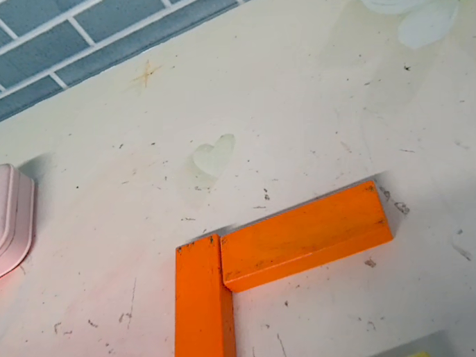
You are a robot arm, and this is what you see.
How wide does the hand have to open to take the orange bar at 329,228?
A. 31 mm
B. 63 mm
A

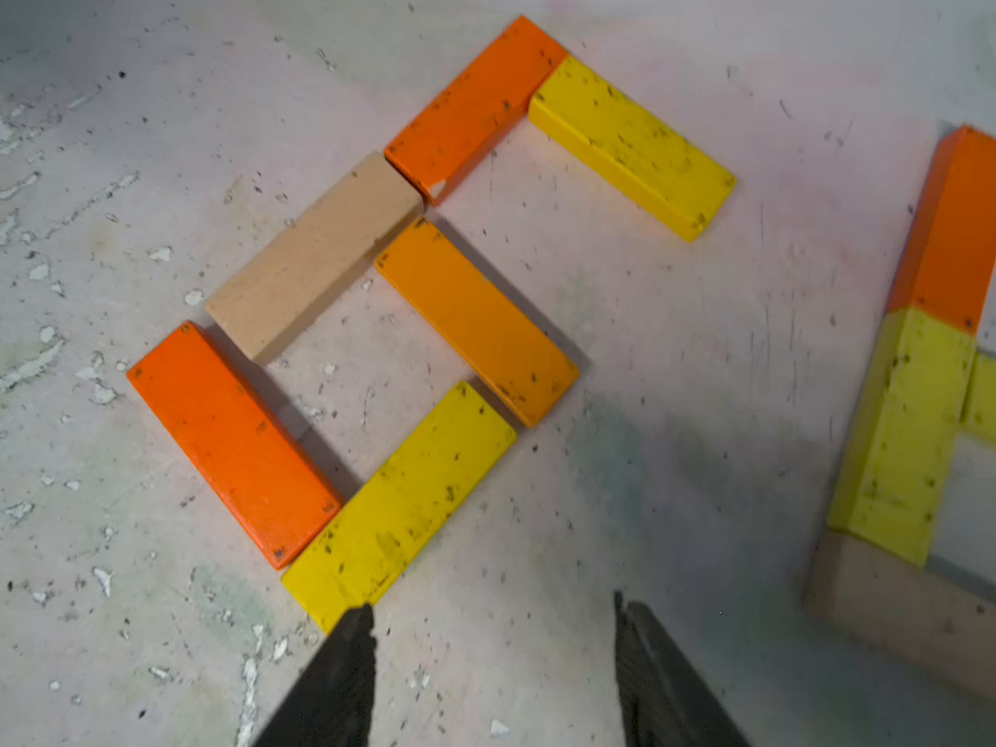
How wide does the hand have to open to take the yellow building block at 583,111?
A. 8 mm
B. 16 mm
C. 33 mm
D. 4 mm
C

